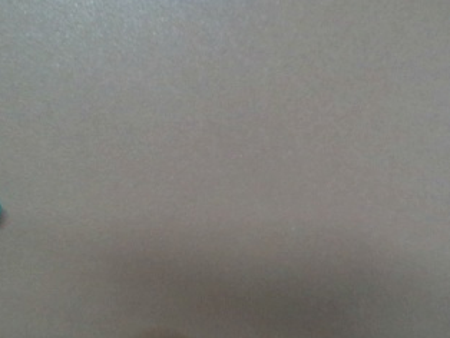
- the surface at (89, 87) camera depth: 174 mm
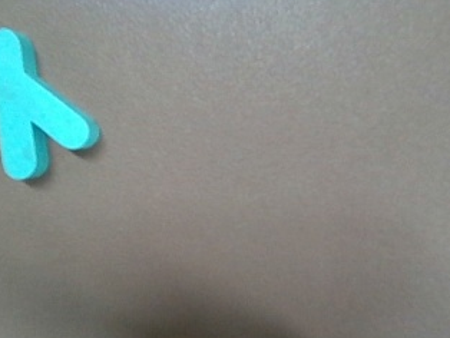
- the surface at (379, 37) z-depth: 138 mm
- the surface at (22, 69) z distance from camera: 135 mm
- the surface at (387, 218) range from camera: 140 mm
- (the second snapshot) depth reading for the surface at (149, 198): 144 mm
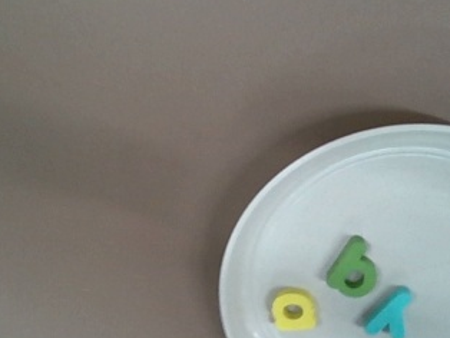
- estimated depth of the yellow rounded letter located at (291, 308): 321 mm
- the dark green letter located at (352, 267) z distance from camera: 298 mm
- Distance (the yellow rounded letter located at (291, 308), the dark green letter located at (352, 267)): 48 mm
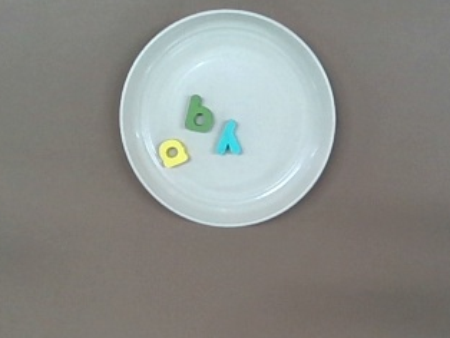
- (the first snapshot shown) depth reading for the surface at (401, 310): 182 mm
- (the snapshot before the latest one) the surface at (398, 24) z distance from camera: 267 mm
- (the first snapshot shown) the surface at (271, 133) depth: 177 mm
